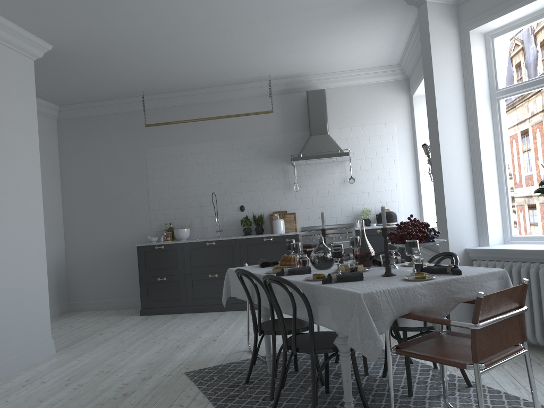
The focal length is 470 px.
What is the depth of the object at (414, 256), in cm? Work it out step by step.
Endpoints: (411, 239), (417, 273)
Real span ≈ 20.5 cm
Apparent span = √((417 - 411)² + (273 - 239)²) = 35 px
Depth = focal length × real span / apparent span = 470 × 20.5 / 35 = 275.3 cm
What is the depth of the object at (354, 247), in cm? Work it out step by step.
Endpoints: (351, 236), (353, 259)
Real span ≈ 18.1 cm
Apparent span = √((353 - 351)² + (259 - 236)²) = 23 px
Depth = focal length × real span / apparent span = 470 × 18.1 / 23 = 369.9 cm
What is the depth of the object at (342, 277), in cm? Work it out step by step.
Endpoints: (322, 279), (363, 276)
Real span ≈ 24.3 cm
Apparent span = √((363 - 322)² + (279 - 276)²) = 41 px
Depth = focal length × real span / apparent span = 470 × 24.3 / 41 = 278.6 cm
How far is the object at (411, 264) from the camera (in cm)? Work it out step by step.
Endpoints: (400, 263), (429, 263)
Real span ≈ 20.3 cm
Apparent span = 429 - 400 = 29 px
Depth = focal length × real span / apparent span = 470 × 20.3 / 29 = 329.0 cm
